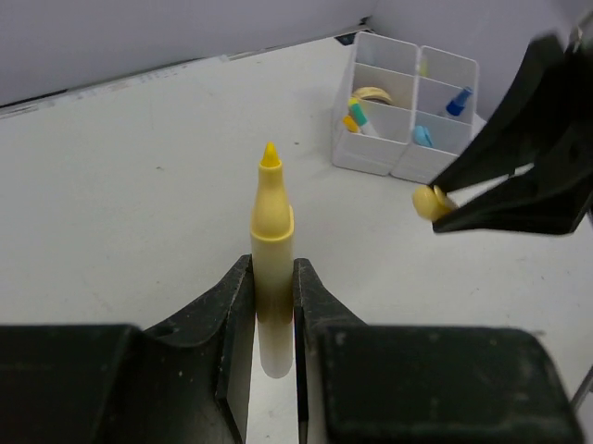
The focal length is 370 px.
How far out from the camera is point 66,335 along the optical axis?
3.4 centimetres

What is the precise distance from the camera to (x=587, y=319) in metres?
0.490

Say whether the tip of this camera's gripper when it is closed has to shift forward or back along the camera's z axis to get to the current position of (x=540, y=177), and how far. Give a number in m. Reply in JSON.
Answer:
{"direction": "forward", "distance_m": 0.032}

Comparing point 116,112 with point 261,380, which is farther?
point 116,112

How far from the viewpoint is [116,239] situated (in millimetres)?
416

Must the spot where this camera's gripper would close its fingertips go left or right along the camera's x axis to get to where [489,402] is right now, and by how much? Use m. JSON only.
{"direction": "right", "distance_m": 0.022}

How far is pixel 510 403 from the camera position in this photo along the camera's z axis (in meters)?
0.030

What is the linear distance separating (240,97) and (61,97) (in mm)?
264

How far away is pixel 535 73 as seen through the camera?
176mm

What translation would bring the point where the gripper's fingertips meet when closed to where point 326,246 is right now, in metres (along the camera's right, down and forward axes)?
(0.053, 0.010, 0.321)

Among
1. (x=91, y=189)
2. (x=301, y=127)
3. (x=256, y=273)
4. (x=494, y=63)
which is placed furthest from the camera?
(x=494, y=63)

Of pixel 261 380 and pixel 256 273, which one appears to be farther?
pixel 261 380

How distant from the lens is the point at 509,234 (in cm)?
54.9

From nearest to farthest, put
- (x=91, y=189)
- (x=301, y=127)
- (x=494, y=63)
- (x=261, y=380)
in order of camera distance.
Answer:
(x=261, y=380)
(x=91, y=189)
(x=301, y=127)
(x=494, y=63)

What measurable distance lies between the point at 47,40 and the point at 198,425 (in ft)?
1.955

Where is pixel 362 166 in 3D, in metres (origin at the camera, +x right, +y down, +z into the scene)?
(0.110, -0.089, 0.545)

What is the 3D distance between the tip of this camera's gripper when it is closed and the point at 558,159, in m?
0.142

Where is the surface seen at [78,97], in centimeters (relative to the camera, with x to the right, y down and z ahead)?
(-31.3, -19.0, 53.3)

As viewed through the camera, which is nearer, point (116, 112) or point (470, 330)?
point (470, 330)

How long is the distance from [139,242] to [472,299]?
0.422 m

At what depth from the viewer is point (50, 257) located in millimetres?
389

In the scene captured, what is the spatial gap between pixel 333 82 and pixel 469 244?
37.3cm

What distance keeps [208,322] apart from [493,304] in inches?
19.33

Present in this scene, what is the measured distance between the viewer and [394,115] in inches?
20.30

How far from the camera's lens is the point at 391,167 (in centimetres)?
54.7

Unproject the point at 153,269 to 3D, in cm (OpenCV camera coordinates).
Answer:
(-15.2, 4.9, 40.6)

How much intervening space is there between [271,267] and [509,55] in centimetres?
77.7
